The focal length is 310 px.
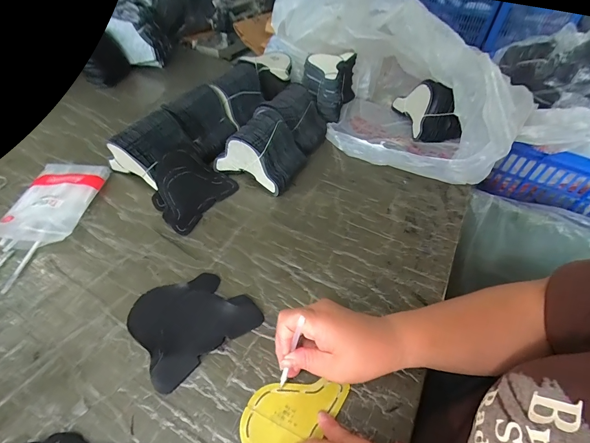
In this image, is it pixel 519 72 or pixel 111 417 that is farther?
pixel 519 72

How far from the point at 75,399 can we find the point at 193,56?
821 mm

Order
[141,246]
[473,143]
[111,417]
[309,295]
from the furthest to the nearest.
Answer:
[473,143]
[141,246]
[309,295]
[111,417]

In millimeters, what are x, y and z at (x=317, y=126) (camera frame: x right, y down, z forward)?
(43, -187, 605)

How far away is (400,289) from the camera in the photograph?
1.364 feet

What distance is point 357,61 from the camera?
0.656 meters

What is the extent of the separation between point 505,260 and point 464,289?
0.185 m

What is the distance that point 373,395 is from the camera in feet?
1.080

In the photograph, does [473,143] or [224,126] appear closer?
[473,143]

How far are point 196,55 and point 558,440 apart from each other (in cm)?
98.0

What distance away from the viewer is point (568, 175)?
2.101ft

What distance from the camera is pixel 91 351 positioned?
1.158ft

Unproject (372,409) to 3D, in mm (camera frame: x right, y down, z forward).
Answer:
(80, 195, 321)

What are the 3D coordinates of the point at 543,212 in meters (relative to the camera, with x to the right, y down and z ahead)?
(0.530, -0.020, 0.660)

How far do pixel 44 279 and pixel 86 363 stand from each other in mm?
142

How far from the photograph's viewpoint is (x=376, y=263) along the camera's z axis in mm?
444

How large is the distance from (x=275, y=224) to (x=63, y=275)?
296 millimetres

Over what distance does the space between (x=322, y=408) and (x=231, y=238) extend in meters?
0.254

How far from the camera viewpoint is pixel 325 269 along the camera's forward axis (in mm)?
434

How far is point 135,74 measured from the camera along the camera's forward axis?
790 mm

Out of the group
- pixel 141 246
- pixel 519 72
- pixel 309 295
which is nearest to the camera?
pixel 309 295

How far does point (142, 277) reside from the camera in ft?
1.367
